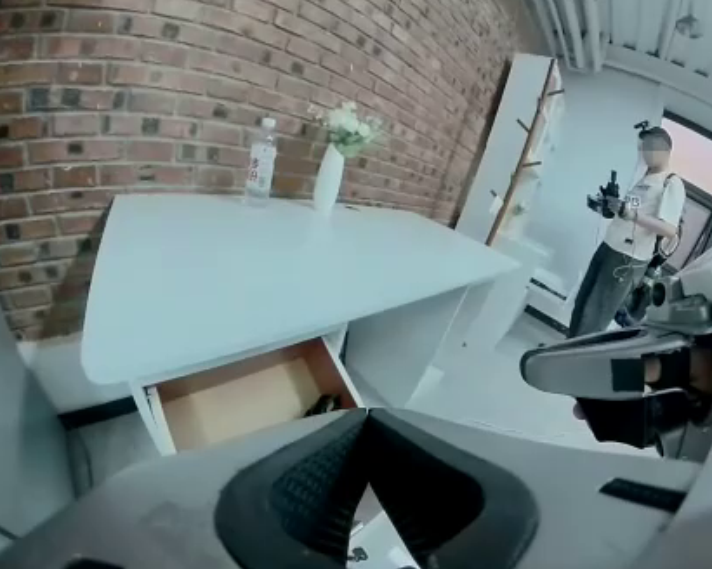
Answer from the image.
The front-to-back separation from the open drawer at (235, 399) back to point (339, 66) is 11.4 inches.
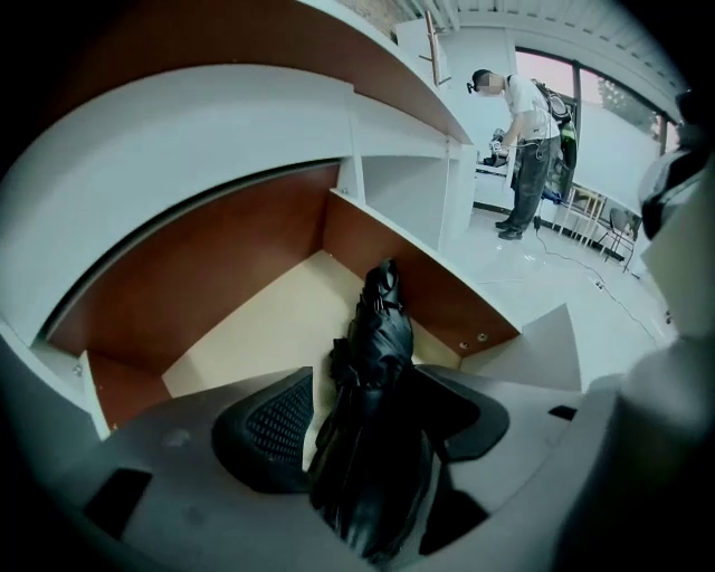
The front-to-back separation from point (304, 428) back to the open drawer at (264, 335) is 2.7 inches.
